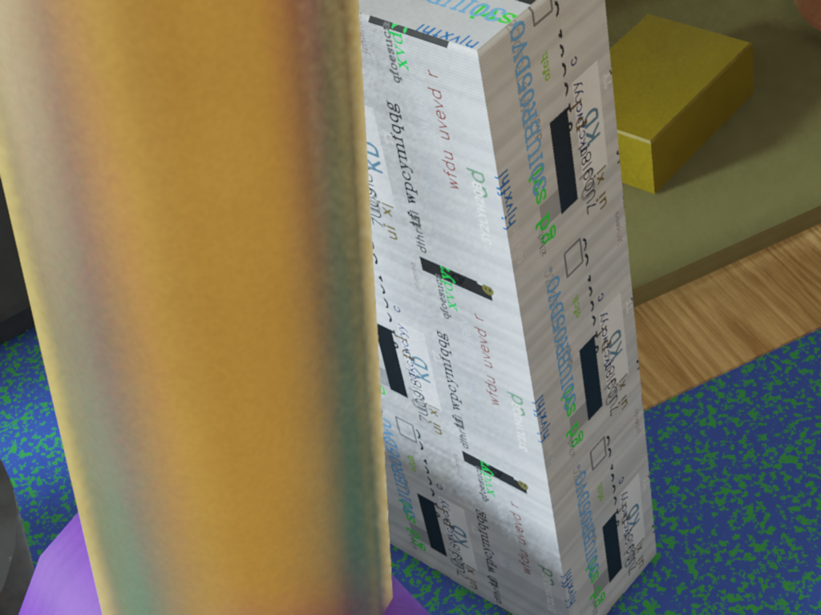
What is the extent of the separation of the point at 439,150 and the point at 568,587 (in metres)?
0.13

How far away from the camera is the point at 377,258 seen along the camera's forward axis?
32.7 centimetres

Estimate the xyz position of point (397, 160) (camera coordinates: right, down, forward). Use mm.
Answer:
(-3, -29, 298)

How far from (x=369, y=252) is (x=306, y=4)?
0.04 m

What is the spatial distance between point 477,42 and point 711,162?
25.4 centimetres

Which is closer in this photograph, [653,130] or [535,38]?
[535,38]

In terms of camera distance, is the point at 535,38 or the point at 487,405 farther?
the point at 487,405

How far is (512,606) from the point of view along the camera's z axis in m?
0.39

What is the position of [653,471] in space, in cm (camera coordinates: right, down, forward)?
(6.7, 4.5, 42.3)

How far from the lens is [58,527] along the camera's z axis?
17.52 inches

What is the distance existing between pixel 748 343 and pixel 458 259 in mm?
172

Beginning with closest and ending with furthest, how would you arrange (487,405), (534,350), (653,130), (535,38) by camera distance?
(535,38) → (534,350) → (487,405) → (653,130)

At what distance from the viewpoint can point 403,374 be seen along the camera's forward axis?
0.35 m

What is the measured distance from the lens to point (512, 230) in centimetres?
29.0

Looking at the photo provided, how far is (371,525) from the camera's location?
19.5 cm

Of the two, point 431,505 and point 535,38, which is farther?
point 431,505

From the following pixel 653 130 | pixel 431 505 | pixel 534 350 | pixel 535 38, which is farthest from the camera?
pixel 653 130

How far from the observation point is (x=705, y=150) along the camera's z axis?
50.8cm

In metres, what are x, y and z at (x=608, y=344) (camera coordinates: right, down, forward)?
(0.044, 0.008, 0.337)

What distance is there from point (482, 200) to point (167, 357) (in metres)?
0.13

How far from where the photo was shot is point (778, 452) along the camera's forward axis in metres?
0.42

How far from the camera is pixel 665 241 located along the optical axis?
1.569ft

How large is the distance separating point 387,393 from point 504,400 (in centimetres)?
4.3
